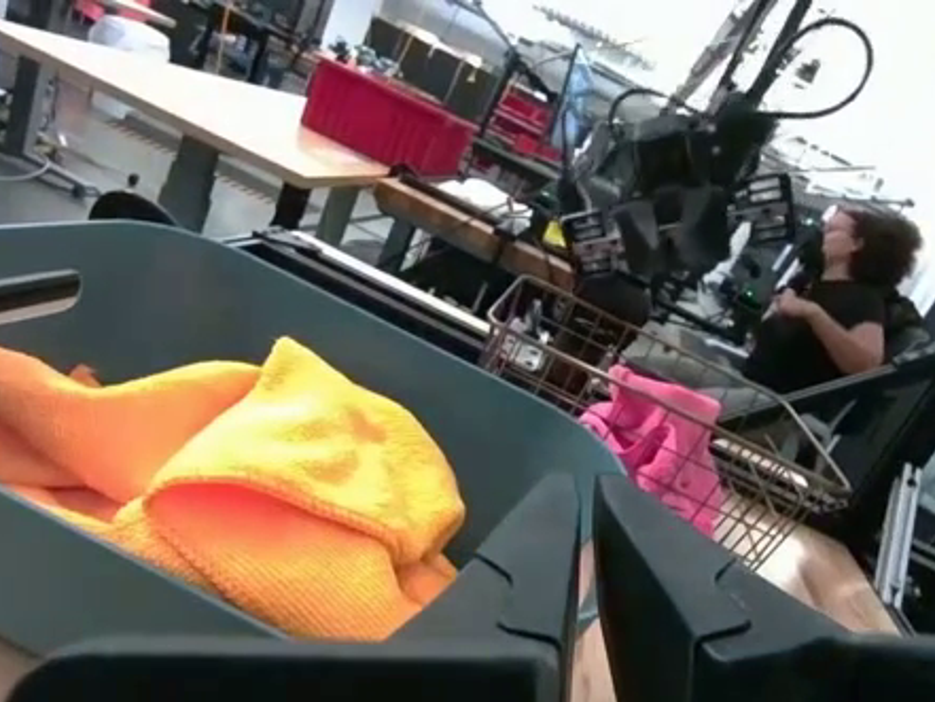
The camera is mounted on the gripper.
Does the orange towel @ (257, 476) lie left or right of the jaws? Easy: left.
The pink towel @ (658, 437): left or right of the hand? Easy: right.
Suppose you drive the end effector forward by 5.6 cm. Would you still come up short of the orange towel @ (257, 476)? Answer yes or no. Yes.
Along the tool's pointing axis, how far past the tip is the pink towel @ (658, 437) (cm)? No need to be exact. About 40 cm along the axis.
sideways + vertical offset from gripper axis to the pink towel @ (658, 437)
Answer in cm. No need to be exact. The sideways and vertical offset from the gripper's axis to the pink towel @ (658, 437) is 9 cm right and 17 cm down.
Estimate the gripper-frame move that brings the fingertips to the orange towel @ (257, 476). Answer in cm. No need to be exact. Shift 10 cm left, 5 cm down and 11 cm forward.
